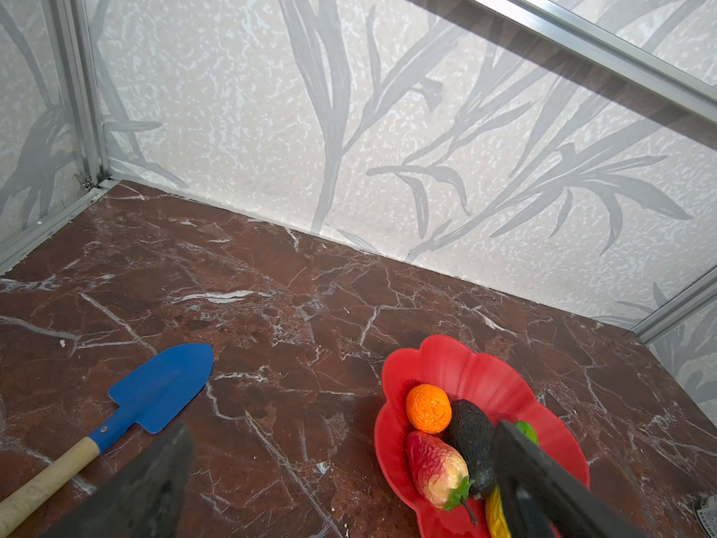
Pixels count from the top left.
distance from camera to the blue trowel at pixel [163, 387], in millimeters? 284 mm
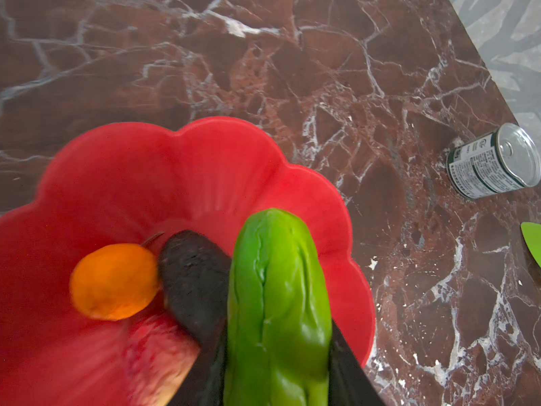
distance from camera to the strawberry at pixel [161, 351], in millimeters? 143 mm
